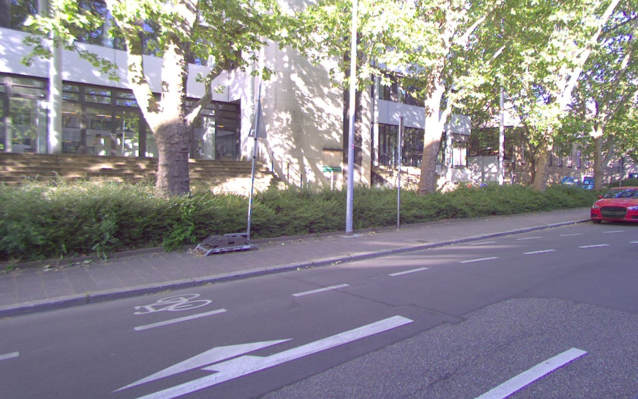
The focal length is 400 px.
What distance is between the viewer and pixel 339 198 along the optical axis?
38.3 ft

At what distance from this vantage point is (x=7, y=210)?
6.40 meters

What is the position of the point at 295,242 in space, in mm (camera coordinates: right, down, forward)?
(-522, 938, 9222)

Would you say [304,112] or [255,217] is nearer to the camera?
[255,217]

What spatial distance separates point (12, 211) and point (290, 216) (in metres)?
5.38

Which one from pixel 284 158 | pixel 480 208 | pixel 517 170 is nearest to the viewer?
pixel 480 208

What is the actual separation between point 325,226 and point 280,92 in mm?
10347

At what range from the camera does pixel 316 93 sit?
1980cm

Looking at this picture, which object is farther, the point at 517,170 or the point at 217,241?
the point at 517,170

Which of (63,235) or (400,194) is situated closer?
(63,235)

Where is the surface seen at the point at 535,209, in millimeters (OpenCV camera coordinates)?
(9645, 426, 17442)

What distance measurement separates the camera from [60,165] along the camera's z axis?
1384 cm

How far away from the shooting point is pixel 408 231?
1126 centimetres

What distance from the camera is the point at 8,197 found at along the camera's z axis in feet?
22.0

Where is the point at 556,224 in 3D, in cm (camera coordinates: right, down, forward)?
(856, 86, 1410)

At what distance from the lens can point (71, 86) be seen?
22.1 meters

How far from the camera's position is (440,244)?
997cm

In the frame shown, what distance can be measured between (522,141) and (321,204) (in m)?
44.8

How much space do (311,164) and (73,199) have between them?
13.1 meters

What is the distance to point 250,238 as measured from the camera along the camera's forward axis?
8681mm

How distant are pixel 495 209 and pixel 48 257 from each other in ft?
46.7

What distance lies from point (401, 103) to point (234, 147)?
13.5 meters

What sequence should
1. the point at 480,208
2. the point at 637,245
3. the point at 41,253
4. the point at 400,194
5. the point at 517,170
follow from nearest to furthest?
the point at 41,253
the point at 637,245
the point at 400,194
the point at 480,208
the point at 517,170
